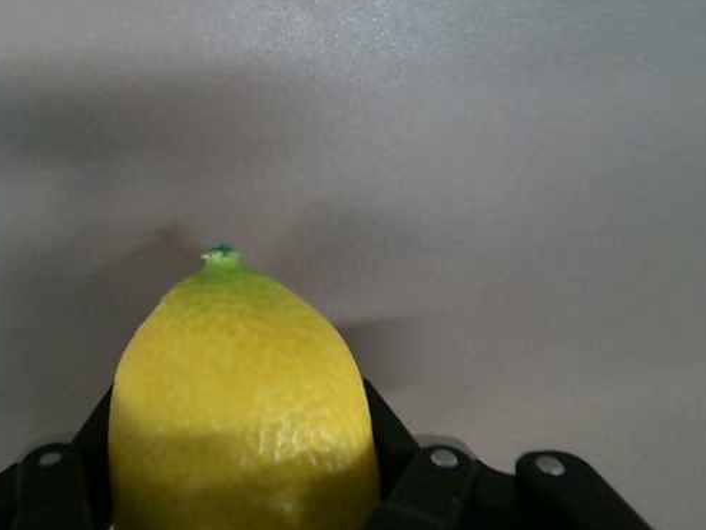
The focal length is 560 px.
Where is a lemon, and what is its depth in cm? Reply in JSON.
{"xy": [241, 434], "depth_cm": 10.9}
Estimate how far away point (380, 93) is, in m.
0.166
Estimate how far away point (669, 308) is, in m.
0.190
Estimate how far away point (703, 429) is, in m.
0.201
